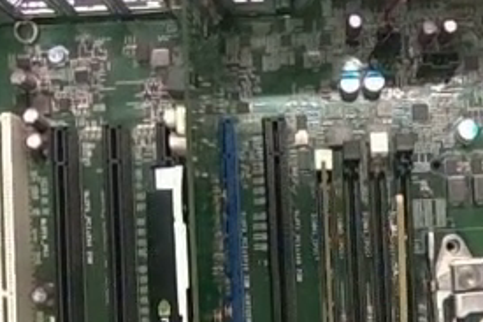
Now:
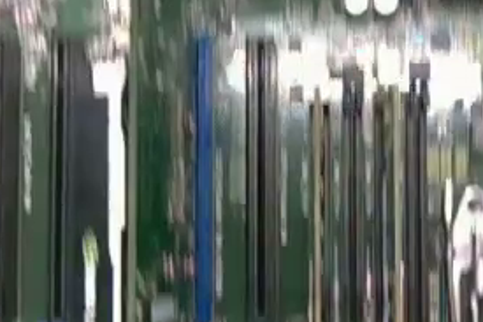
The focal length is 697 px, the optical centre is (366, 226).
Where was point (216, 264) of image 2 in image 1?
[246, 302]
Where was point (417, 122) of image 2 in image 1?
[403, 181]
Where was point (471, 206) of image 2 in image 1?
[449, 246]
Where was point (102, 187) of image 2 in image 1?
[171, 260]
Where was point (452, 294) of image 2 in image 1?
[437, 318]
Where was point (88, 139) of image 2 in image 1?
[158, 225]
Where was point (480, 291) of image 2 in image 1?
[459, 314]
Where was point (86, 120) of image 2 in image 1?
[156, 210]
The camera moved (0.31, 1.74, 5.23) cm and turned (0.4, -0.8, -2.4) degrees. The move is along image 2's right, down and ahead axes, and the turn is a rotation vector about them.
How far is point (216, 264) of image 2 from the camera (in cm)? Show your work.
Match in image 1: (246, 302)
Lens distortion: small
With the camera's turn undone = (246, 302) rotated by (-0.4, 0.8, 2.4) degrees = (253, 302)
Shift in y = 302 − 264 = 38 px
Pixels from centre = 302 − 226 = 76 px
Depth = (focal length × move down − pixels from centre × move ahead) ÷ shift = (697 × 1.74 − 76 × 5.23) ÷ 38 = (1212.78 − 397.48) ÷ 38 = 815.3 ÷ 38 = 21.5 cm
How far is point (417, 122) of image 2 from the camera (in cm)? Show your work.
Match in image 1: (403, 181)
Lens distortion: small
With the camera's turn undone = (403, 181) rotated by (-0.4, 0.8, 2.4) degrees = (414, 188)
Shift in y = 188 − 122 = 66 px
Pixels from centre = 188 − 226 = -38 px
Depth = (focal length × move down − pixels from centre × move ahead) ÷ shift = (697 × 1.74 − (-38) × 5.23) ÷ 66 = (1212.78 − (-198.74)) ÷ 66 = 1411.52 ÷ 66 = 21.4 cm
